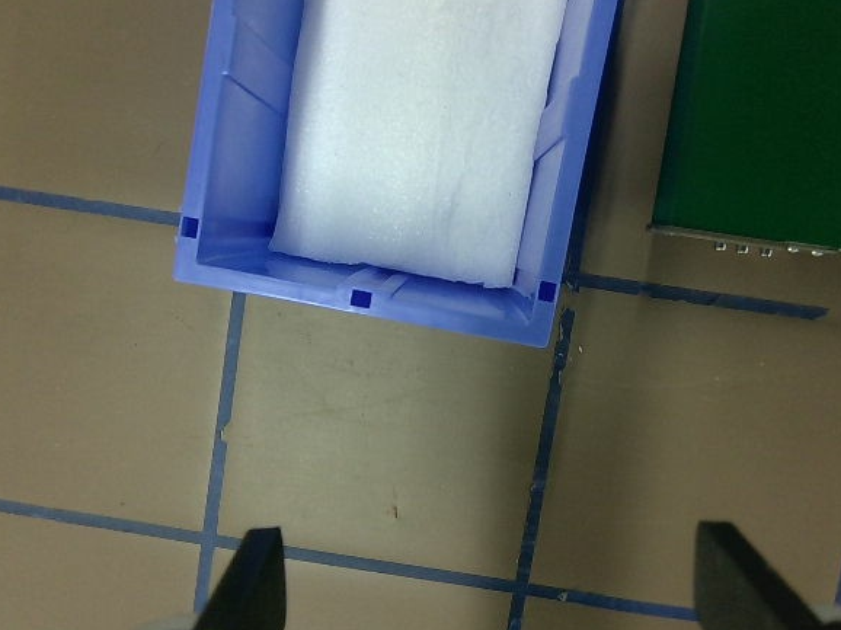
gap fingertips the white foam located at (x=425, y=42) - 36.3 centimeters
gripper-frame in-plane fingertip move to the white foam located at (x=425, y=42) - 1.9 centimeters left, then 19.3 centimeters up
